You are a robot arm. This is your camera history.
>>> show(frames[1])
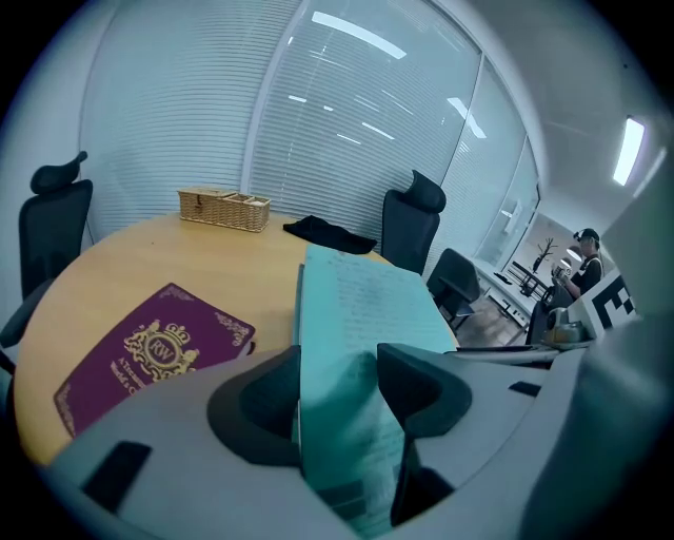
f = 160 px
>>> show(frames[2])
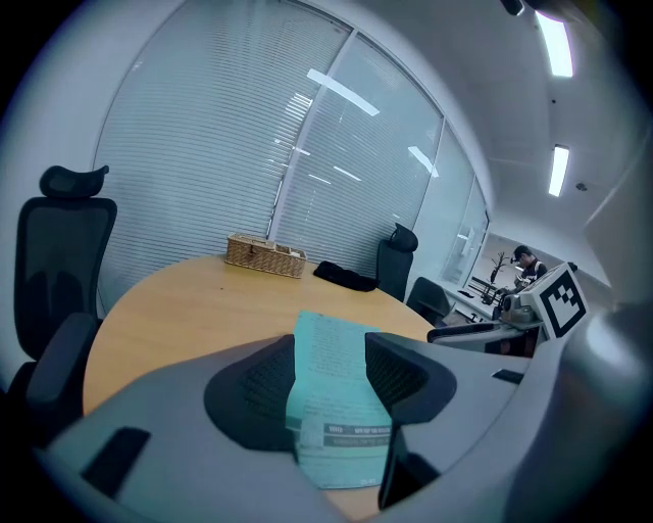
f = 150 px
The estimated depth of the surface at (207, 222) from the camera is 0.584 meters.
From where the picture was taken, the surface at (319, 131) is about 0.642 meters away.
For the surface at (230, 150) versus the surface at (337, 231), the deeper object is the surface at (337, 231).
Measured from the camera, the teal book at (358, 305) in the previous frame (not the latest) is 0.118 meters away.
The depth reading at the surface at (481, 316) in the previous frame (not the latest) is 2.047 meters.
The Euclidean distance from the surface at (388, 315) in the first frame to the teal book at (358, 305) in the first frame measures 0.027 meters.
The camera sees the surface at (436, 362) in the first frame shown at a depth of 0.056 meters.
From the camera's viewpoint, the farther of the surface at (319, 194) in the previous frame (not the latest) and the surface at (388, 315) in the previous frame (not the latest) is the surface at (319, 194) in the previous frame (not the latest).
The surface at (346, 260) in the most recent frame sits 1.009 meters from the camera.
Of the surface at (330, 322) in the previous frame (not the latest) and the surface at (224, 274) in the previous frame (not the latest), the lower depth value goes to the surface at (330, 322) in the previous frame (not the latest).
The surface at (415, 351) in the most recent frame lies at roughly 0.058 meters from the camera.
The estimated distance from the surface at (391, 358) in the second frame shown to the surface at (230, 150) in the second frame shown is 0.823 meters.
